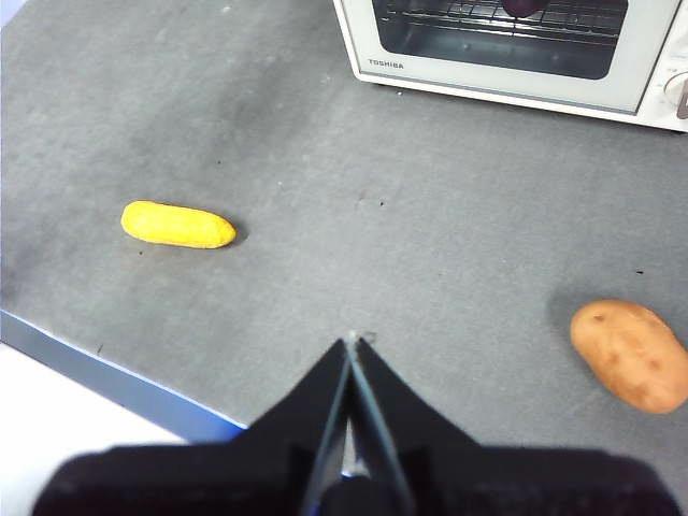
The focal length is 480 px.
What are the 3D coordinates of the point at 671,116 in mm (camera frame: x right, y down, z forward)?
(288, -126, 439)

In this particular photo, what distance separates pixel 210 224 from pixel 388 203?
188 mm

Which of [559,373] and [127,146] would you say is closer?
[559,373]

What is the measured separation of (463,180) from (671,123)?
7.51 inches

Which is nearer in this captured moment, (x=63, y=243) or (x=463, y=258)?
(x=463, y=258)

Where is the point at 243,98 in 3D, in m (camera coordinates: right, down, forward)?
(-0.141, -0.205, 0.628)

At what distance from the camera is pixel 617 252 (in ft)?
1.446

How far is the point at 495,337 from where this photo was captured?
0.430 metres

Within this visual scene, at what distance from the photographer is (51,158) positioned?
65.2 centimetres

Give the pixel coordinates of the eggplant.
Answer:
(524, 5)

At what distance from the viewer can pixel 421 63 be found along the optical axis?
0.510 metres

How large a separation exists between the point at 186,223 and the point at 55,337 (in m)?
0.193

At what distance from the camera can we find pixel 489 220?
481mm

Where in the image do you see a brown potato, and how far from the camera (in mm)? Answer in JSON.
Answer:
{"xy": [629, 356], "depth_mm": 350}

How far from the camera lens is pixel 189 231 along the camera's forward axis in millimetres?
507

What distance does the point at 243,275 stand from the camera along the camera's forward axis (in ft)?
1.680

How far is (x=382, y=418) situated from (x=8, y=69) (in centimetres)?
93.1

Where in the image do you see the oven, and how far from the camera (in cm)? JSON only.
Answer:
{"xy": [505, 81], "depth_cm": 48.7}

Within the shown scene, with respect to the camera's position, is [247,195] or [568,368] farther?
[247,195]

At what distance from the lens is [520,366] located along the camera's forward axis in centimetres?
41.5
